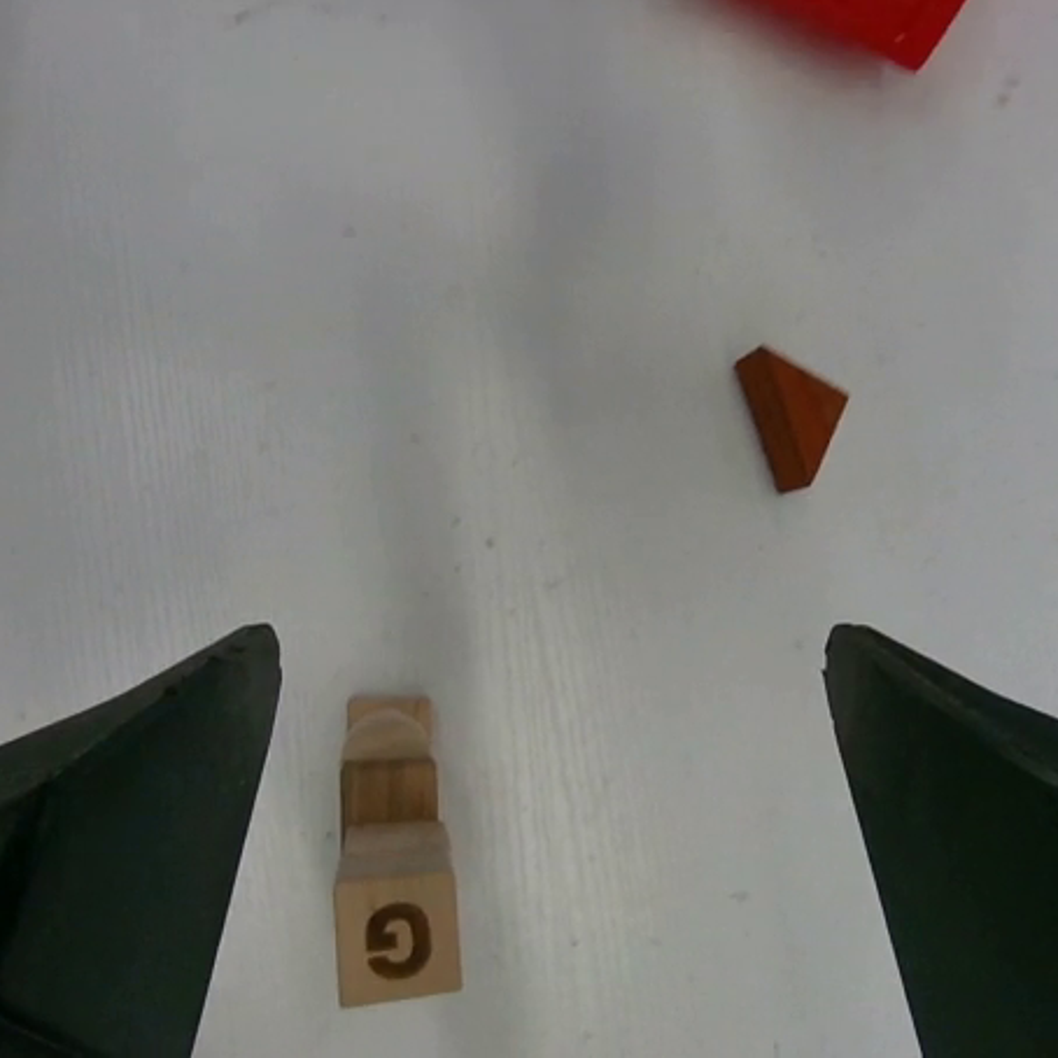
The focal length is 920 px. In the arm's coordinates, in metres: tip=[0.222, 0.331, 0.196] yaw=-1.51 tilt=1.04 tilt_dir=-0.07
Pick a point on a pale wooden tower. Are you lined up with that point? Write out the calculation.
Pale wooden tower: at (392, 875)
Going straight down, the gripper lands at: (452, 638)
Gap right in the image: about -0.023 m
Gap up in the image: about -0.060 m
Image right, in the arm's axes = (cos(yaw), sin(yaw)) = (cos(-1.51), sin(-1.51)) = (0.061, -0.998)
Image up, in the arm's axes = (-sin(yaw), cos(yaw)) = (0.998, 0.061)
Move = gap right * image right + gap up * image up = -0.023 * (0.061, -0.998) + (-0.060) * (0.998, 0.061) = (-0.061, 0.019) m
Target = tip + move = (0.222, 0.331) + (-0.061, 0.019) = (0.161, 0.350) m
Distance to move = sqrt((-0.061)^2 + 0.019^2) = 0.064 m
Lined up (within 0.02 m)? 0.064 >= 0.02, so no
